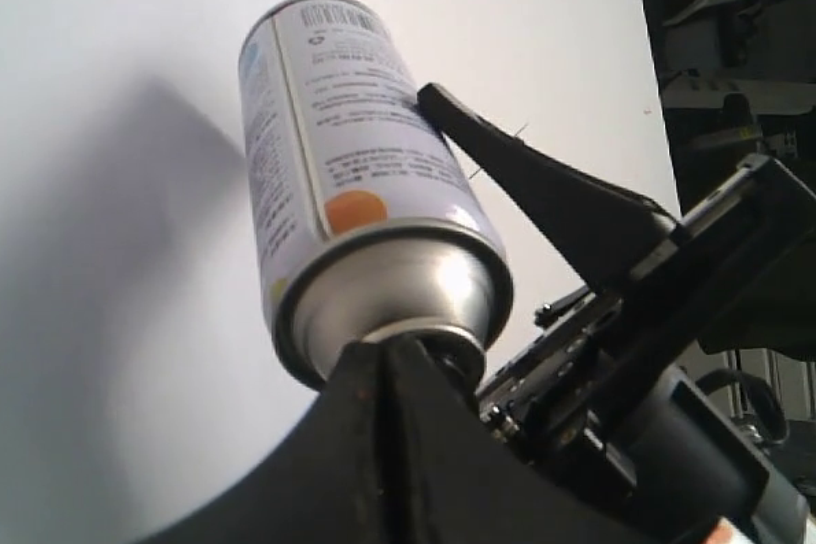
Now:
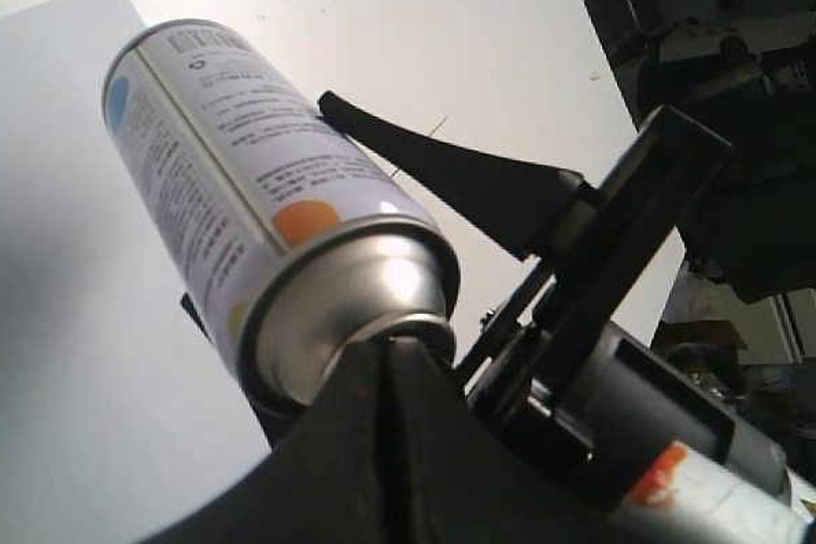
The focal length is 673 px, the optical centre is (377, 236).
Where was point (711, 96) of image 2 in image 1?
[707, 148]
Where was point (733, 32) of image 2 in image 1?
[736, 90]
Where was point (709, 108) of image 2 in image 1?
[704, 160]
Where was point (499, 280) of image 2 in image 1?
[549, 293]
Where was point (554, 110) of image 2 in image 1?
[612, 136]
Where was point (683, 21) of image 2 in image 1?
[686, 71]
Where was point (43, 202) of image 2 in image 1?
[190, 142]
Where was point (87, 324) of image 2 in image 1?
[212, 271]
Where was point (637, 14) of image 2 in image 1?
hidden
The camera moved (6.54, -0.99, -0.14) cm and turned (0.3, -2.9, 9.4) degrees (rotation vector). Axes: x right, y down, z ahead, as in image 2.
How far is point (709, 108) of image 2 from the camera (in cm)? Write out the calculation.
Match in image 1: (704, 160)
Lens distortion: small
Without the rotation = (704, 160) rotated by (-0.3, 2.9, -9.4) degrees = (730, 105)
Parallax in x = 730 - 709 = 21 px
Pixels from centre = 730 - 377 = 353 px
Depth = (focal length · move right - pixels from centre · move ahead) / parallax = (673 · 6.54 - 353 · (-0.14)) / 21 = (4401.42 - (-49.42)) / 21 = 4450.84 / 21 = 211.9 cm
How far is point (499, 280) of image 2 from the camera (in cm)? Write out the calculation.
Match in image 1: (549, 293)
Lens distortion: small
Without the rotation = (549, 293) rotated by (-0.3, 2.9, -9.4) degrees = (593, 265)
Parallax in x = 593 - 499 = 94 px
Pixels from centre = 593 - 377 = 216 px
Depth = (focal length · move right - pixels from centre · move ahead) / parallax = (673 · 6.54 - 216 · (-0.14)) / 94 = (4401.42 - (-30.24)) / 94 = 4431.66 / 94 = 47.1 cm
